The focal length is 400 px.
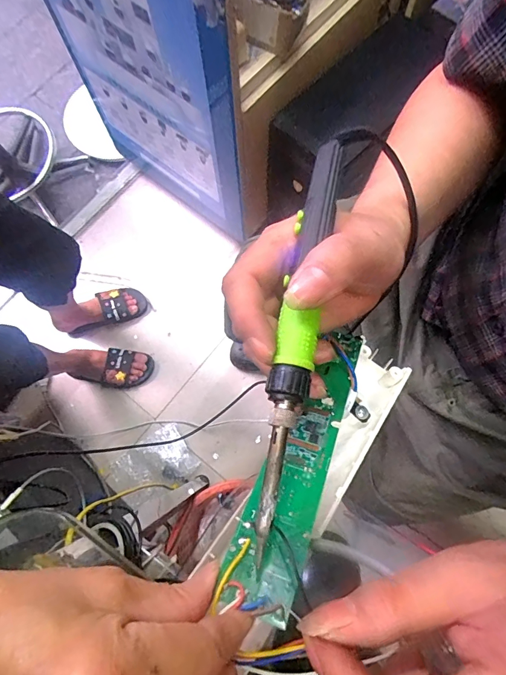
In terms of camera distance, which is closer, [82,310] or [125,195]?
[82,310]

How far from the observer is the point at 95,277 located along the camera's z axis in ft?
4.110

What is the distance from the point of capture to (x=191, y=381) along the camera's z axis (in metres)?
1.101

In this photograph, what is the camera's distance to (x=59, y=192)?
1536mm

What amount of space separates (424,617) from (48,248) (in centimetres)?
72.3

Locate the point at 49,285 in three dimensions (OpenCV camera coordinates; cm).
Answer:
(-39.6, -10.2, 77.2)

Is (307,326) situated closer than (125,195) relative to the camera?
Yes

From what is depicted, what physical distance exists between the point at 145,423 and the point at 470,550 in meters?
1.013

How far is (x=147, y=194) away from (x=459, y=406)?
4.061ft

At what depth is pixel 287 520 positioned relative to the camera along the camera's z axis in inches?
7.71

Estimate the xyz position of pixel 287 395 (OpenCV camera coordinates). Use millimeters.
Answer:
(16, 27, 182)

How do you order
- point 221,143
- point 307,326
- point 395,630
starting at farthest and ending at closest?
point 221,143
point 307,326
point 395,630

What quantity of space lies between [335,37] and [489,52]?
628 millimetres

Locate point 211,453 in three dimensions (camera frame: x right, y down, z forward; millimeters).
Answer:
(-110, 306, 1044)

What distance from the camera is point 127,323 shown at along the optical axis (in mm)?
1185

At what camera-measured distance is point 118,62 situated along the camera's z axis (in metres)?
0.887

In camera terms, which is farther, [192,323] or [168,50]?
[192,323]

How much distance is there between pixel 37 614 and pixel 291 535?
108 mm

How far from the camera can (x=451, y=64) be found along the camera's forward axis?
1.063 ft

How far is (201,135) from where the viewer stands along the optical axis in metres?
0.849

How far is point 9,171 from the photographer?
1501 millimetres

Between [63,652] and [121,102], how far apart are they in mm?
1223

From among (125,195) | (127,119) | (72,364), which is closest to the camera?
(72,364)
